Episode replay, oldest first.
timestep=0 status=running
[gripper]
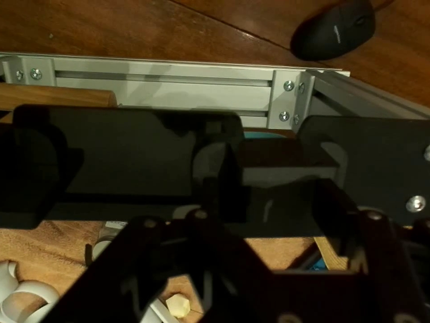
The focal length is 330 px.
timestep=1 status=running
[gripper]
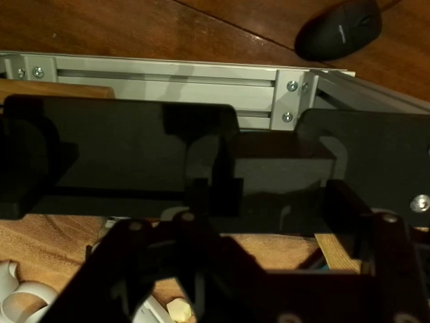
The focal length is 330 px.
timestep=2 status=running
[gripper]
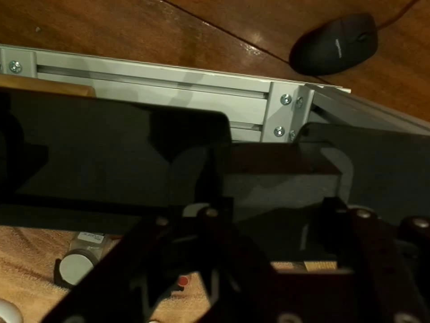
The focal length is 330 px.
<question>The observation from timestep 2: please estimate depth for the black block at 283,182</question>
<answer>14.3 cm</answer>
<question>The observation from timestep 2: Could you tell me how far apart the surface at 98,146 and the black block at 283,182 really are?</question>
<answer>10.0 cm</answer>
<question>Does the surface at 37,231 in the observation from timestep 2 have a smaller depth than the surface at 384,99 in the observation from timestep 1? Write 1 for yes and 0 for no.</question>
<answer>0</answer>
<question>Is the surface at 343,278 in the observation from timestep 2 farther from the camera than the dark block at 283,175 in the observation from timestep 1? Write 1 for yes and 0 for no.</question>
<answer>0</answer>
